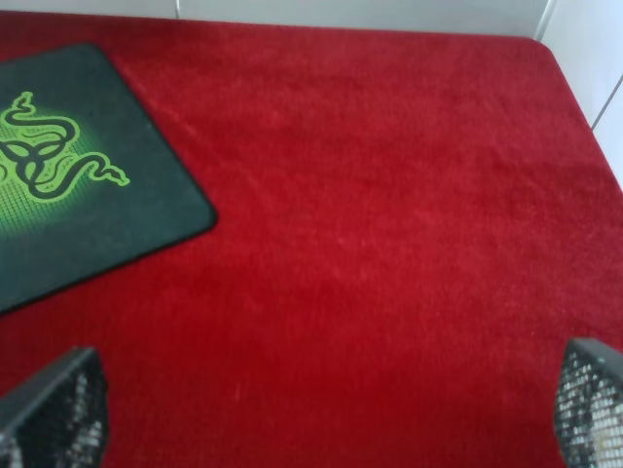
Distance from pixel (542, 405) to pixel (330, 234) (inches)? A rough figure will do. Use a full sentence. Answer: Taking depth into account, pixel (330, 234) and pixel (542, 405) are 8in apart.
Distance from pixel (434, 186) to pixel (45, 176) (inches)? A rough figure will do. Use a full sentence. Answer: Taking depth into account, pixel (45, 176) and pixel (434, 186) are 13in apart.
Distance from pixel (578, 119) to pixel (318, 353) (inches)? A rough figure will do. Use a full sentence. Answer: Taking depth into account, pixel (318, 353) and pixel (578, 119) are 14in apart.
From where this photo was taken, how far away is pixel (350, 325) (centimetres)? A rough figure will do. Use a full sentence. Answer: The distance from the camera to pixel (350, 325) is 42cm.
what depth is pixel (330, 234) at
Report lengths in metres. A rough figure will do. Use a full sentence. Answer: The distance from the camera to pixel (330, 234) is 0.47m.
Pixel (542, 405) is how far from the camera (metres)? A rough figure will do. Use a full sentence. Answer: The range from the camera to pixel (542, 405) is 0.39m.
